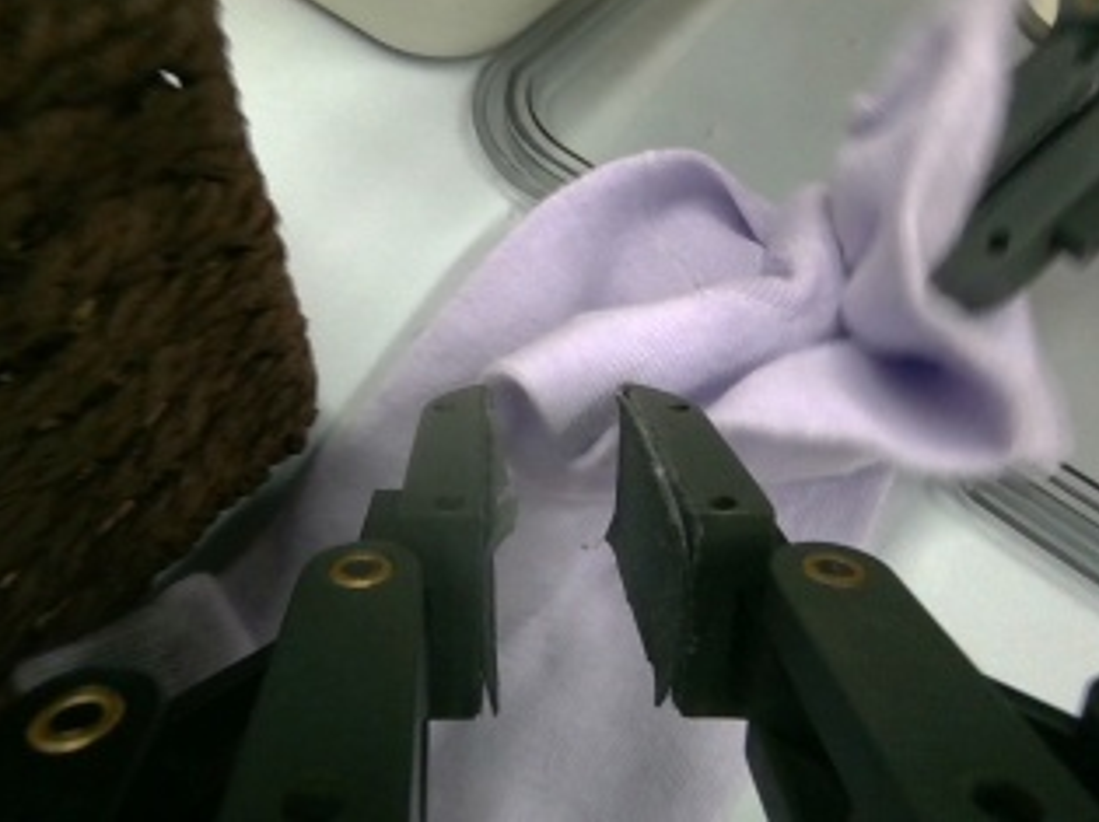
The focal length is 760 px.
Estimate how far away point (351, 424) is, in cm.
12.9
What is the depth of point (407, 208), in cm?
15.6
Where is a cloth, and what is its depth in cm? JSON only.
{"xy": [645, 264], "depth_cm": 12.9}
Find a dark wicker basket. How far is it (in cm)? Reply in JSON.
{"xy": [26, 369], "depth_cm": 7.2}
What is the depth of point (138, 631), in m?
0.090
